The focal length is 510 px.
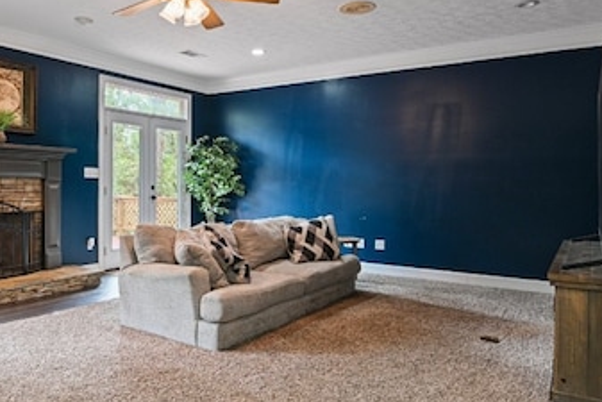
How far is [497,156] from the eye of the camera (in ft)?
19.2

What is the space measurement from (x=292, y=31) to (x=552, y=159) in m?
2.99

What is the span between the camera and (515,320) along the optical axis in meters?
4.53

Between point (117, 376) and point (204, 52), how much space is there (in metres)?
4.17

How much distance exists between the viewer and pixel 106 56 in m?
6.01

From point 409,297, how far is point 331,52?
2952 millimetres

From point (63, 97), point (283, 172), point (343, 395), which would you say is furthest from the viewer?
point (283, 172)

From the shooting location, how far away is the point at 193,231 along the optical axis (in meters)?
4.12

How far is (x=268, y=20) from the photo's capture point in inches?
192

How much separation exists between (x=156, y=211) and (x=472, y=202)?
13.3ft

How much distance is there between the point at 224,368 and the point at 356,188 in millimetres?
3886

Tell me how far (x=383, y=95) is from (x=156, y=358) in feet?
14.4

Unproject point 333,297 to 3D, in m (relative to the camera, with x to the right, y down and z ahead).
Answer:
(0.27, 0.89, 4.90)

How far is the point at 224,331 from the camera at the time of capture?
3484mm

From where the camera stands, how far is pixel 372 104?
6536 mm

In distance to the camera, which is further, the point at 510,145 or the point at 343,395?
the point at 510,145

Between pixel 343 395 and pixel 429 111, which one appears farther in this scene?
pixel 429 111

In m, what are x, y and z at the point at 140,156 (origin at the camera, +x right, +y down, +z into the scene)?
(-2.21, -0.61, 6.76)

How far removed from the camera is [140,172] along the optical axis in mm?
6770

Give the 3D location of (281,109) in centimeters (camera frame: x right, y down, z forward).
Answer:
(-31, -129, 720)

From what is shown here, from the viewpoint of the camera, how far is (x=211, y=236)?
411 centimetres

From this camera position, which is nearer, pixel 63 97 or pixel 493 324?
pixel 493 324

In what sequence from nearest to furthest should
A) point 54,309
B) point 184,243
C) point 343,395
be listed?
1. point 343,395
2. point 184,243
3. point 54,309
